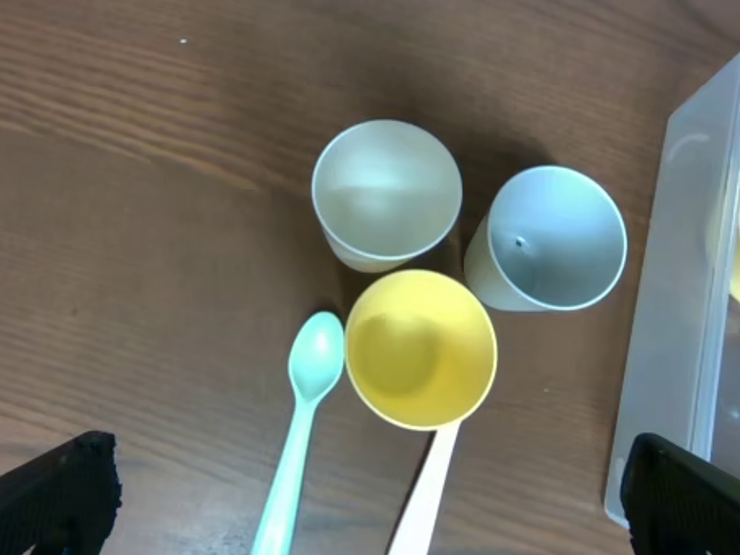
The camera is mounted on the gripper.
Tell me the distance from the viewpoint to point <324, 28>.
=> Approx. 15.0 inches
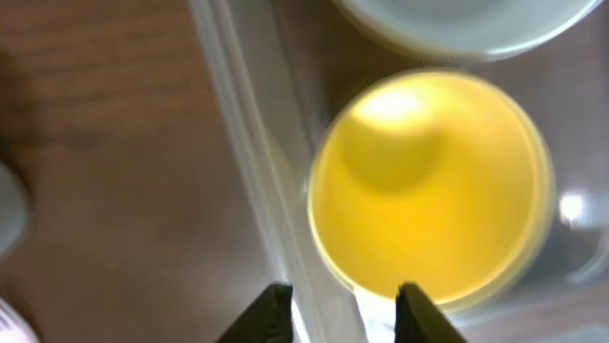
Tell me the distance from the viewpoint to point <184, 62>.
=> Approx. 8.1 inches
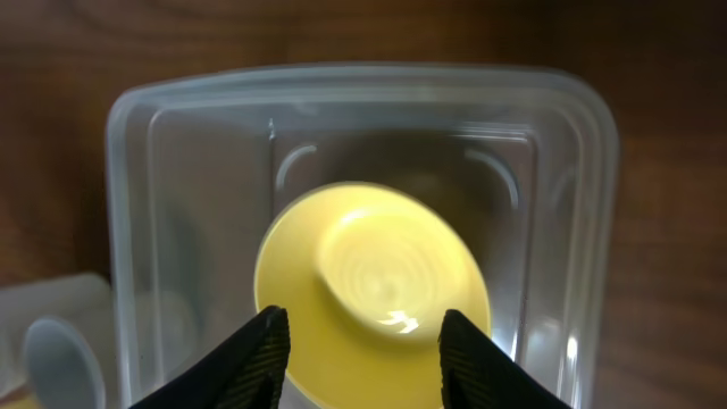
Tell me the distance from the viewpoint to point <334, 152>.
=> Approx. 8.7 inches
